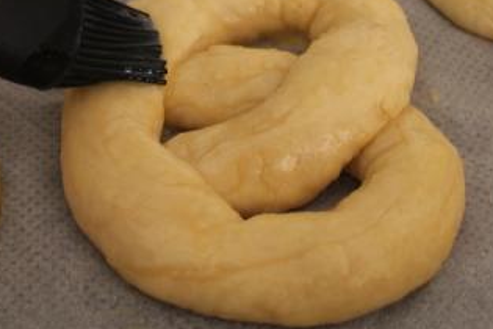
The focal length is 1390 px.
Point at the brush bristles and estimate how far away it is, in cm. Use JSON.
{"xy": [115, 44], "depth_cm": 41.2}
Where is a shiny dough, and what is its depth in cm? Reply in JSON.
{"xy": [268, 152], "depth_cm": 40.2}
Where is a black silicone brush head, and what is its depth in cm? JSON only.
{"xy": [64, 35], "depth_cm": 39.2}
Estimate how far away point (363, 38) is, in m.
0.433
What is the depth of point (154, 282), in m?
0.385
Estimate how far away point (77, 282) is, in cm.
39.8
